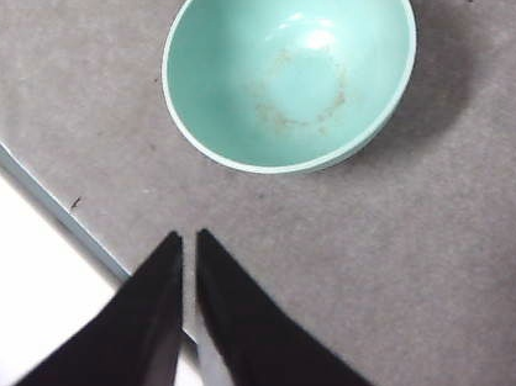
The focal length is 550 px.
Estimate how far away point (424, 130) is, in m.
0.277
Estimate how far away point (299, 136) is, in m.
0.302
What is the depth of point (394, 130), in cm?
28.3
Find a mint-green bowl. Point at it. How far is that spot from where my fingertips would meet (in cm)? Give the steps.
Where the fingertips would meet: at (190, 248), depth ≈ 12.3 cm
Mint-green bowl: at (290, 54), depth ≈ 31.4 cm
Forward = object depth − fingertip depth = 31.4 − 12.3 = 19.1 cm
Right of the fingertips ≈ 5.8 cm
Down from the fingertips ≈ -6.4 cm
Straight-line distance = √(forward² + right² + down²) = √(19.1² + 5.8² + (-6.4)²) = 21.0 cm
